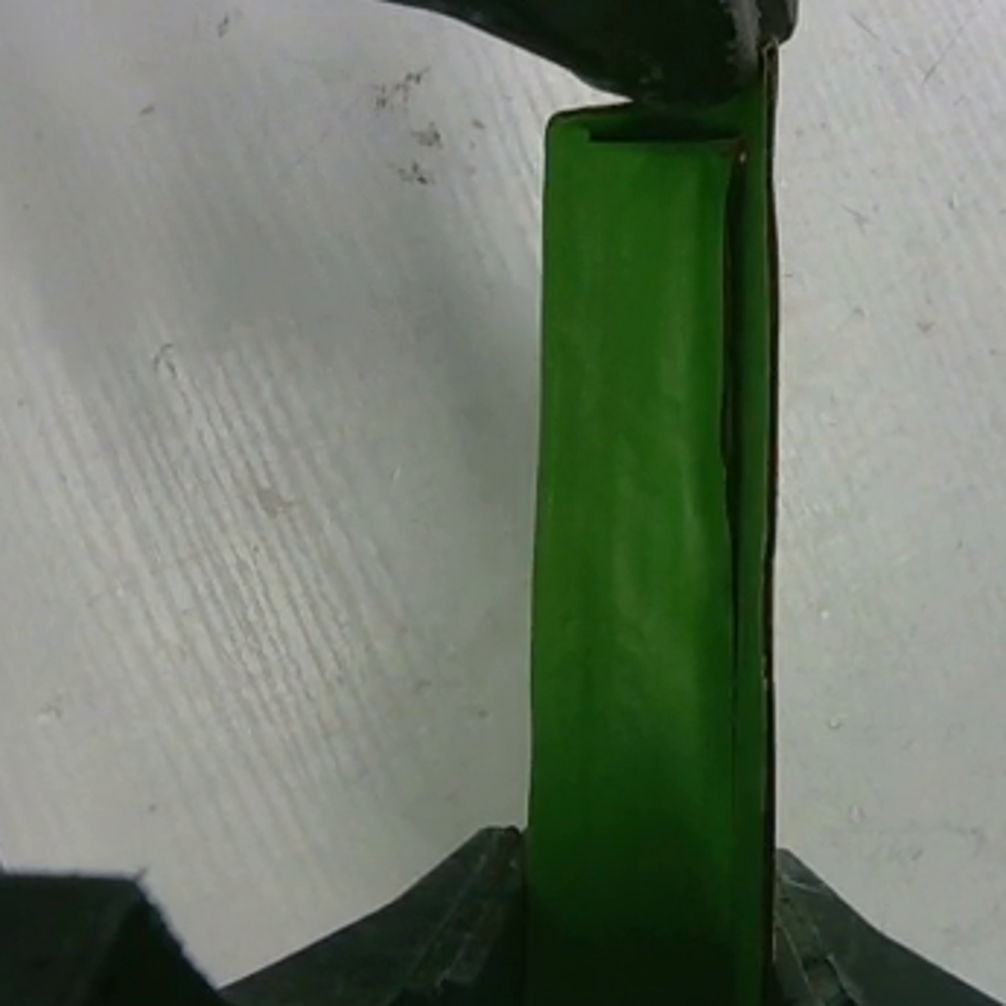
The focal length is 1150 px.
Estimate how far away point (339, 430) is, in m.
0.207
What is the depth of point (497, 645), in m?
0.205
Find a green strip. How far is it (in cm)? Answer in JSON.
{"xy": [654, 494], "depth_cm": 11.0}
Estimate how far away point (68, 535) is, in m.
0.201
